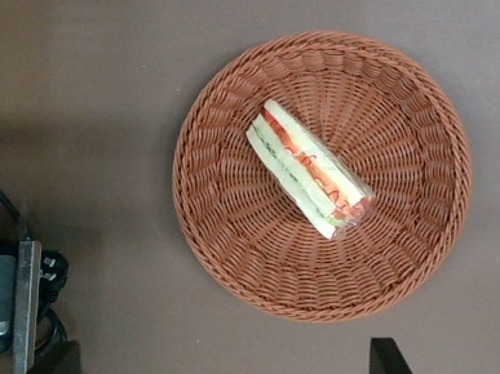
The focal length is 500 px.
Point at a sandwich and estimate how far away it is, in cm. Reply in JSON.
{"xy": [309, 169], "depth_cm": 44.4}
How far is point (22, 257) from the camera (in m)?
0.478
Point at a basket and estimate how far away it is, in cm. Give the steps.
Pixel: (218, 250)
Edge pixels: (173, 164), (469, 188)
Size in the image = √((469 - 173)² + (188 - 164)²) = 297 px
True size ≈ 29.2 cm
Depth = focal length × true size / size in the image = 500 × 29.2 / 297 = 49.2 cm
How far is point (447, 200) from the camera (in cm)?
50.6
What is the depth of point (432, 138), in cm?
51.0
